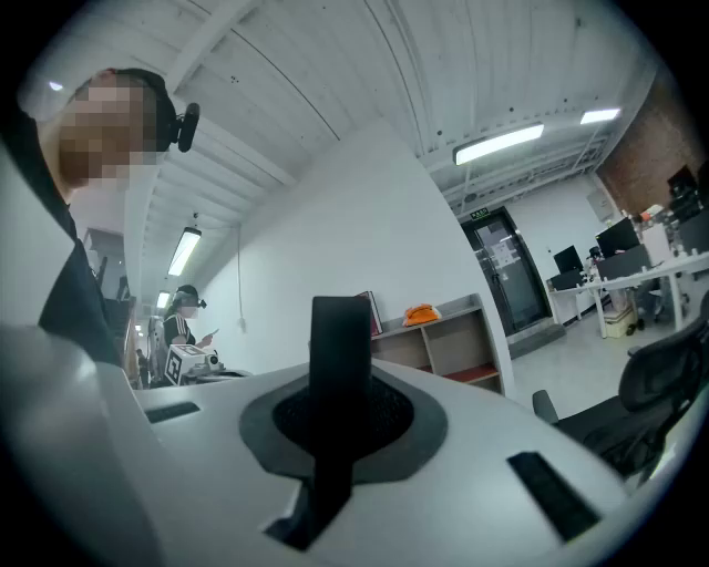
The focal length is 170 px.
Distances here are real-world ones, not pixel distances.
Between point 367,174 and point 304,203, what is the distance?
58.8cm

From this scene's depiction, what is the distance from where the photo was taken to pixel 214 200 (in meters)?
1.446

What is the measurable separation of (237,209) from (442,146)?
2.566m

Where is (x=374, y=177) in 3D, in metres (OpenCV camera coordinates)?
(0.148, -0.688, 1.031)

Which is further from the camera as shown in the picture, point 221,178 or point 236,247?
point 236,247

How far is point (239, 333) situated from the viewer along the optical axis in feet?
4.978

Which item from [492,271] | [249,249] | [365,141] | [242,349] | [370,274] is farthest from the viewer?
[492,271]

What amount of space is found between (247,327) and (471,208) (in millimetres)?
3839

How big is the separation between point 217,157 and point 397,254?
173.7cm

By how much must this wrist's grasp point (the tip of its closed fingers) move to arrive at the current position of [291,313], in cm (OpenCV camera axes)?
(-44.6, 20.7, 107.4)

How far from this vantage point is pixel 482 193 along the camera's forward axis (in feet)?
8.165

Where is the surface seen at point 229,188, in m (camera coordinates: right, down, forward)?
(-1.304, -0.954, 1.406)

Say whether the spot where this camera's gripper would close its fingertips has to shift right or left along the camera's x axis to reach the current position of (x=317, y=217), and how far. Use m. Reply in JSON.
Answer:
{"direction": "left", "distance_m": 0.266}

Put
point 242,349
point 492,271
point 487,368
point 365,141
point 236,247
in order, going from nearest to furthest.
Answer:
point 487,368 → point 365,141 → point 242,349 → point 236,247 → point 492,271

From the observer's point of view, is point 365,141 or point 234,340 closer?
point 365,141

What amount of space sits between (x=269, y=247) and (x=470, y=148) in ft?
6.840

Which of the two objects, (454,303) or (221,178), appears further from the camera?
(221,178)

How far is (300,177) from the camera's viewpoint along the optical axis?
1434 mm

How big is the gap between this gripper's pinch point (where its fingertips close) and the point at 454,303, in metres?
0.759

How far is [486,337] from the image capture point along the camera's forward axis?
1.885 ft

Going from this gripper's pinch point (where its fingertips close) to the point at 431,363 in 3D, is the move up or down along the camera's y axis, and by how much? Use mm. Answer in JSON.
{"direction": "down", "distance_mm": 291}

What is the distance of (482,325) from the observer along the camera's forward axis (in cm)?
60.3

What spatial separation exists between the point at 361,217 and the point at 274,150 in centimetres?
112.4

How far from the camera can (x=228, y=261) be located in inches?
74.99

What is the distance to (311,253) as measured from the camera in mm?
1179

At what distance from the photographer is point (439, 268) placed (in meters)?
0.765

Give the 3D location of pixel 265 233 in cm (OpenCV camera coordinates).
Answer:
(-88.6, -46.2, 154.4)
